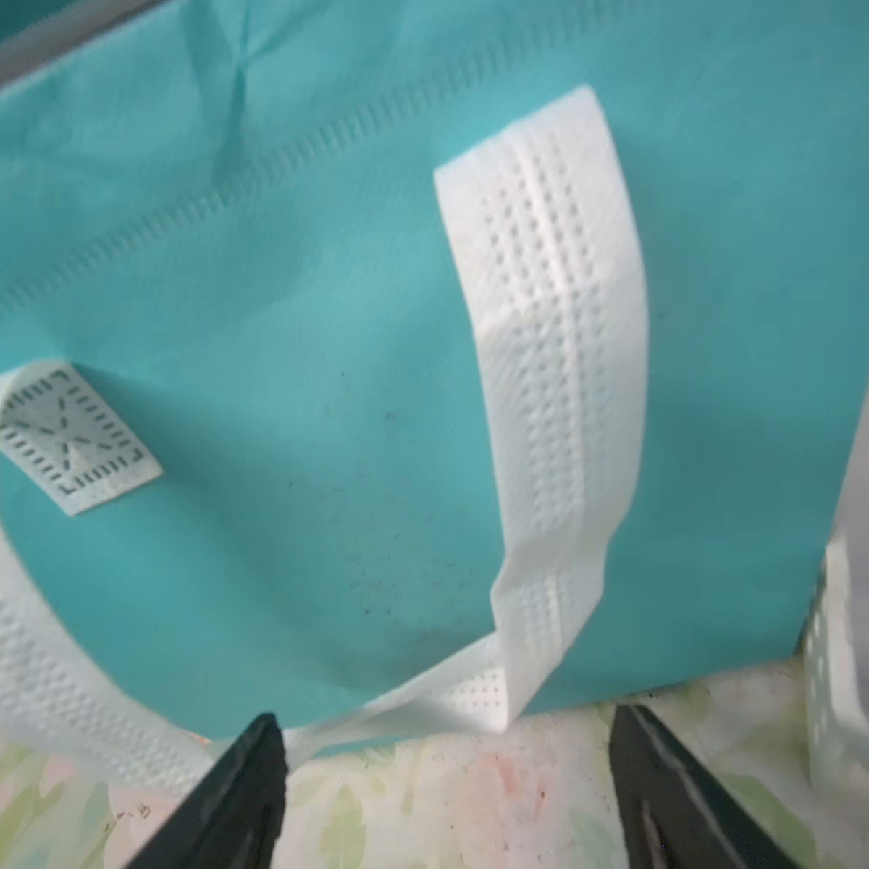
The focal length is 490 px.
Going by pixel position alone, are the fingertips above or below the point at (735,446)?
Below.

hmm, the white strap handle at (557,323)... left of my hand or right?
Right.

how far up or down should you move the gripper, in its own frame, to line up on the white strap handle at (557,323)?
Up: 7.2 cm.

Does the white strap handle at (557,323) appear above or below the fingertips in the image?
Above.

